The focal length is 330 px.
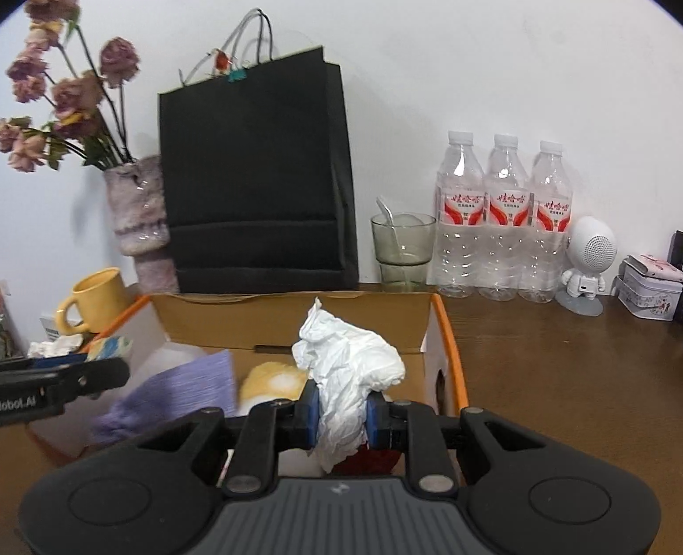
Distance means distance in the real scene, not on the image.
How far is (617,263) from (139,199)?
760 mm

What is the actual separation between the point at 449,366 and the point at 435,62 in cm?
38.7

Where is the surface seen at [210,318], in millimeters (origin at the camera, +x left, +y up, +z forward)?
(147, -44, 345)

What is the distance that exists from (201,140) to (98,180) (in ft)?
1.334

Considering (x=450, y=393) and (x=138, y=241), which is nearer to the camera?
(x=450, y=393)

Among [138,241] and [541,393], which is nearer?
[541,393]

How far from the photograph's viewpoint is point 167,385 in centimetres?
22.2

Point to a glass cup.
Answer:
[402,247]

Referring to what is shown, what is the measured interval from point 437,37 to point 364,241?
1.066 feet

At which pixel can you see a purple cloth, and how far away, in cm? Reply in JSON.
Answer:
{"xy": [182, 389], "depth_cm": 22.5}

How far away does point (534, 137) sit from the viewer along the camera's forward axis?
367mm

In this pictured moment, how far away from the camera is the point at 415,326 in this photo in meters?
0.314

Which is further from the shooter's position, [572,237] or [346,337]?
[572,237]

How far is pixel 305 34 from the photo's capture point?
37.7 centimetres

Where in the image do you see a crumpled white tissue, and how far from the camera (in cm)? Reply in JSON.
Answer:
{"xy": [349, 366], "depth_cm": 12.1}

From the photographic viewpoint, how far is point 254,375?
226 mm

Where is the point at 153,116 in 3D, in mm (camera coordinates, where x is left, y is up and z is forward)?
(337, 301, 472)

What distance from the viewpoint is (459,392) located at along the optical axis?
0.177 meters

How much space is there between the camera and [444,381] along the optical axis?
22.0 centimetres

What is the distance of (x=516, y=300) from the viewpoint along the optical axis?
417 mm

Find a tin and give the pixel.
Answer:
[649,292]
